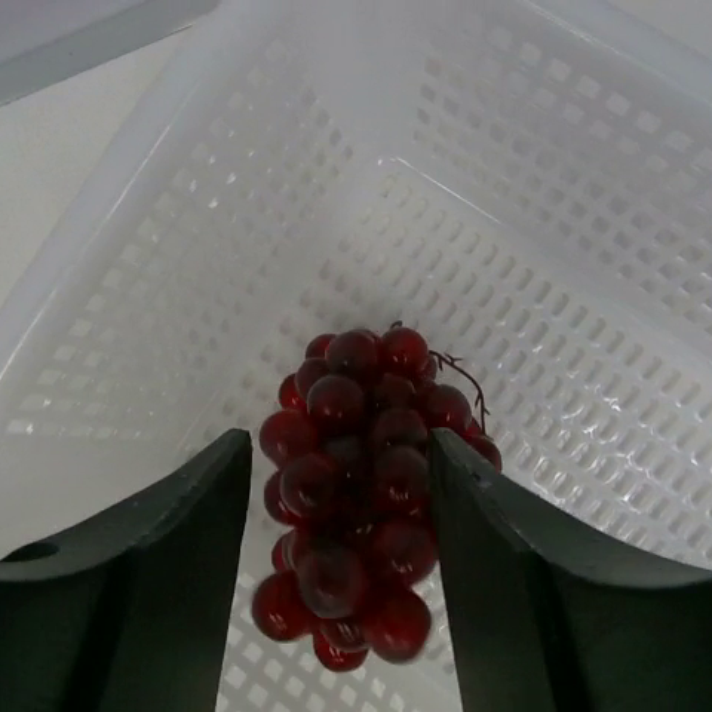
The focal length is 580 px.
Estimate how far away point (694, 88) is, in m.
0.156
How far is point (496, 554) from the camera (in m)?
0.087
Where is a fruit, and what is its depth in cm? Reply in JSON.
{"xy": [288, 433], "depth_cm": 20.3}
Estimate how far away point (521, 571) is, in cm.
7.4
